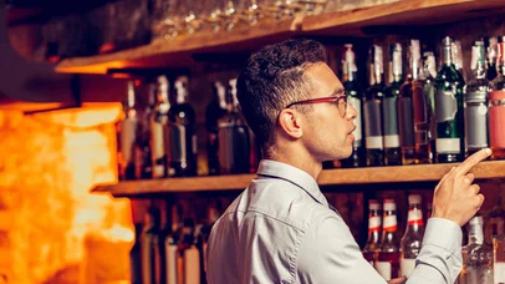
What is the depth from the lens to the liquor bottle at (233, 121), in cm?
336.1
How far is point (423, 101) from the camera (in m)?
2.838
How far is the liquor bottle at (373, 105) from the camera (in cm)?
295.5
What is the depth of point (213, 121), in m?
3.547
